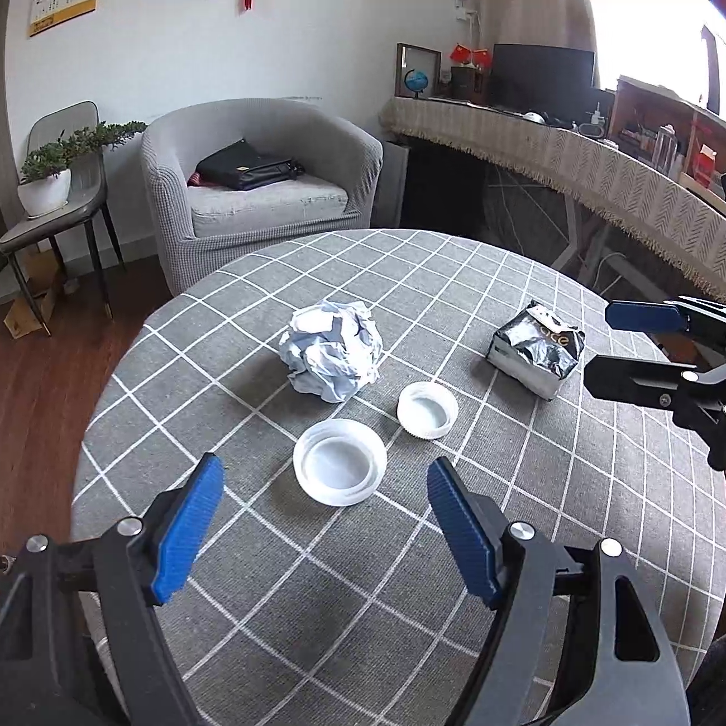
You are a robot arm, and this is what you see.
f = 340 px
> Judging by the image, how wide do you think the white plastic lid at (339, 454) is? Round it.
around 4 cm
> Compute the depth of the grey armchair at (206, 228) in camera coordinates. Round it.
around 84 cm
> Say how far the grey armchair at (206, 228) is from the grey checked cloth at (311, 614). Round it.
around 93 cm
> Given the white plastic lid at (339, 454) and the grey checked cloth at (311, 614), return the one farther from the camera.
the white plastic lid
